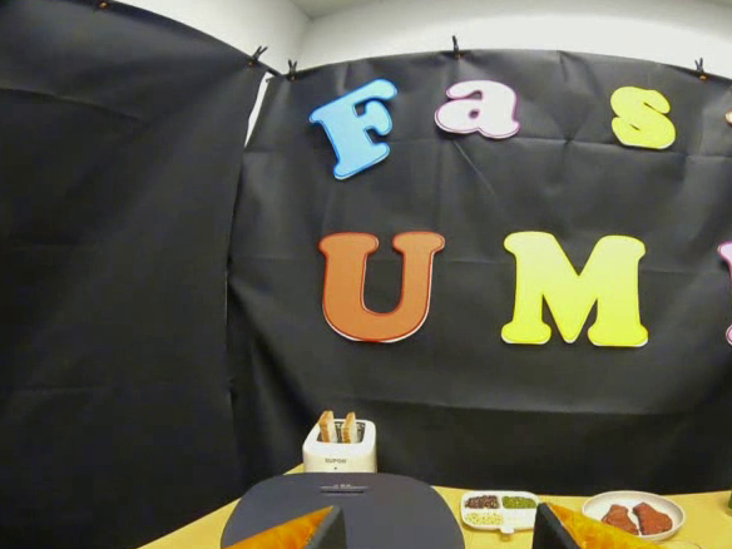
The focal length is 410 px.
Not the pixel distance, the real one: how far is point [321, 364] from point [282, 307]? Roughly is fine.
As the crow flies, point [321, 364] to point [282, 307] is 190 mm.
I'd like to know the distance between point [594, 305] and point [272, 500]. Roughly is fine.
A string stretched from point [594, 305] to point [272, 500] would measure 756 mm.
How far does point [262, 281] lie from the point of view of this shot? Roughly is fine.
Point [262, 281] lies at roughly 1019 mm from the camera.
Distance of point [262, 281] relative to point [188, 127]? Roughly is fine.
The straight-line distance between point [188, 127] and point [262, 281] is 542 mm.
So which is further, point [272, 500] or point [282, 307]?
Between point [282, 307] and point [272, 500], the one that lies farther from the camera is point [282, 307].
